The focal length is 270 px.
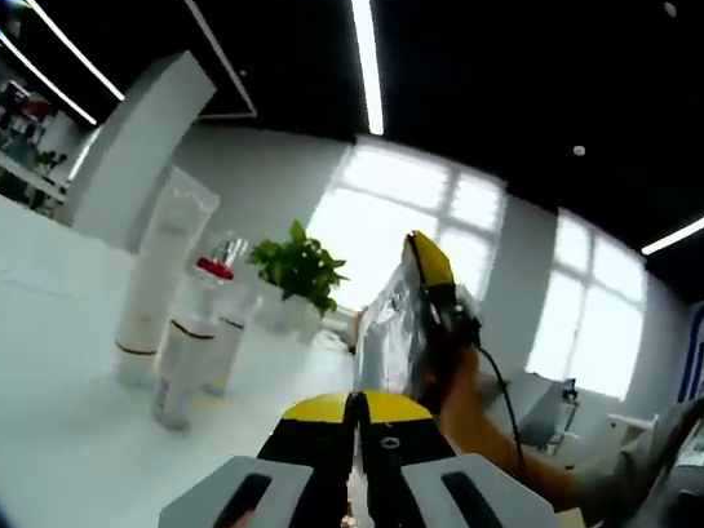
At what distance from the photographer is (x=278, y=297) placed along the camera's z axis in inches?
33.93

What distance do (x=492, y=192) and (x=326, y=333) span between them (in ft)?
7.29

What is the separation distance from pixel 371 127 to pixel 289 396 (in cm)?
245.2

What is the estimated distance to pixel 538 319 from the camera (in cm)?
207.5

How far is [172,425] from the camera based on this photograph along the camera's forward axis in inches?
5.81

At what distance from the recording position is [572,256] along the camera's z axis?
214.7cm

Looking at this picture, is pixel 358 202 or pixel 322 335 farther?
pixel 358 202

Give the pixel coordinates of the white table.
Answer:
(27,378)

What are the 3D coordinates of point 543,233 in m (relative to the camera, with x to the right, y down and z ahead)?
(1.931, -0.315, 2.267)

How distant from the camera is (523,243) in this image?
7.453 ft

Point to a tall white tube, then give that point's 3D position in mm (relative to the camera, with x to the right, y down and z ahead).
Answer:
(160, 269), at (-157, 4, 185)

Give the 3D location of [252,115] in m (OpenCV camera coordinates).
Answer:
(-1.211, -1.814, 2.831)

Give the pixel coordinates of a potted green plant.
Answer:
(299,269)

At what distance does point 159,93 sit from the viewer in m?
1.75

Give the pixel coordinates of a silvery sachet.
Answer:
(394, 327)

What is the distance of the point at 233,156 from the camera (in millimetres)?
2822

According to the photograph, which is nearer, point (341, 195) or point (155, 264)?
point (155, 264)

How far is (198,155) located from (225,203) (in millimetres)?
995

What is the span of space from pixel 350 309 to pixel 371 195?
1091 millimetres

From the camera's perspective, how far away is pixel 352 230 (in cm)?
250.5

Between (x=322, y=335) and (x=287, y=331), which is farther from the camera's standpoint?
(x=322, y=335)
